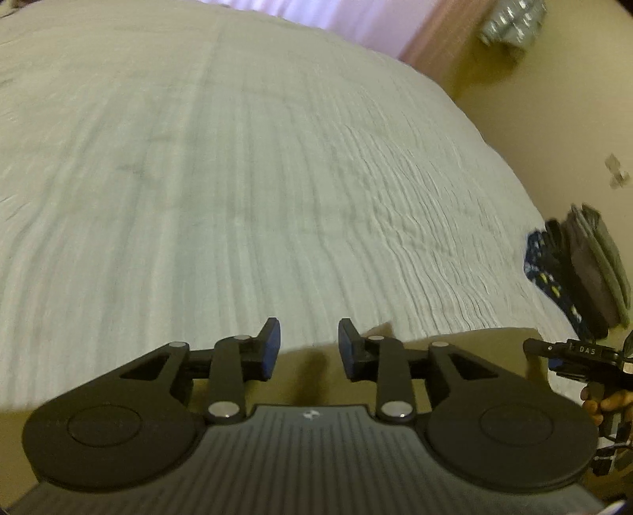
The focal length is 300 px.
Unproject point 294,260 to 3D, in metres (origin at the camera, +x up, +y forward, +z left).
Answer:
(0.003, 0.268, 0.016)

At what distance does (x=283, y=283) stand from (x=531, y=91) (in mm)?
2228

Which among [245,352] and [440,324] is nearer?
[245,352]

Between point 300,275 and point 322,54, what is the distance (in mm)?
737

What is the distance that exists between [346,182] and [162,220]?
0.762ft

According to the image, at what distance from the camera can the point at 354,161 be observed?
410mm

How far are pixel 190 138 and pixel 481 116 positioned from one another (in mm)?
2258

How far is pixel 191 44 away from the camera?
455 millimetres

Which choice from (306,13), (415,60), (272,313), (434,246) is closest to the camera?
(272,313)

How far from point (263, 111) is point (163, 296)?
0.316m

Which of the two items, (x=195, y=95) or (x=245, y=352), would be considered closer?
(x=245, y=352)

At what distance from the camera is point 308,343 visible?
22.7cm

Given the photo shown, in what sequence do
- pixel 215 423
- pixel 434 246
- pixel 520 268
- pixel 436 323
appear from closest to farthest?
pixel 215 423 → pixel 436 323 → pixel 434 246 → pixel 520 268

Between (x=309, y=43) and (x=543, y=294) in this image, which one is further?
(x=309, y=43)

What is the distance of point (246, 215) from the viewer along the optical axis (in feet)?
0.897

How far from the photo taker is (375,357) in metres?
0.104

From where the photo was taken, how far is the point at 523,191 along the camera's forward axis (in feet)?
2.671

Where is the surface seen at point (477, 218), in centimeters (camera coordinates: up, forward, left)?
(8.8, 49.8, -31.3)

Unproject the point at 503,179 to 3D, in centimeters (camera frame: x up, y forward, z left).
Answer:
(26.6, 76.0, -59.5)

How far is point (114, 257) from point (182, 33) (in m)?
0.615

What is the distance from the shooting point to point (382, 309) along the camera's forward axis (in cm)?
27.8

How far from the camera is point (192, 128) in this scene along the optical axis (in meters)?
0.311

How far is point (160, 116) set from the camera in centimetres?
30.1
